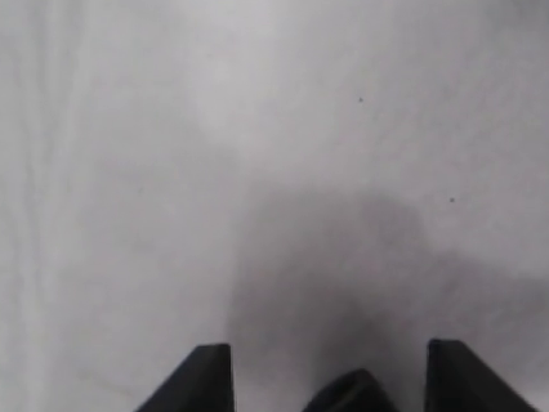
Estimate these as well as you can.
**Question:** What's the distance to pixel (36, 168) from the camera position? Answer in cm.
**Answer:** 13.4 cm

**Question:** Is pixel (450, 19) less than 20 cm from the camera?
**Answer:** yes

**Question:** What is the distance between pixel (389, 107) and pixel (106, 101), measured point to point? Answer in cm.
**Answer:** 5.7 cm

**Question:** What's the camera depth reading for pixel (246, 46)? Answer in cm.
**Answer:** 12.9 cm

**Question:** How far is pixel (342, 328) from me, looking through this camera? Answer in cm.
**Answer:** 13.0 cm

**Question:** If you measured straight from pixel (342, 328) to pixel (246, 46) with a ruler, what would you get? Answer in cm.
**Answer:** 6.0 cm

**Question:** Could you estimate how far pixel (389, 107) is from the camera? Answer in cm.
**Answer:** 12.7 cm

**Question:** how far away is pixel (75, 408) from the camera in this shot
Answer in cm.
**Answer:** 13.6 cm

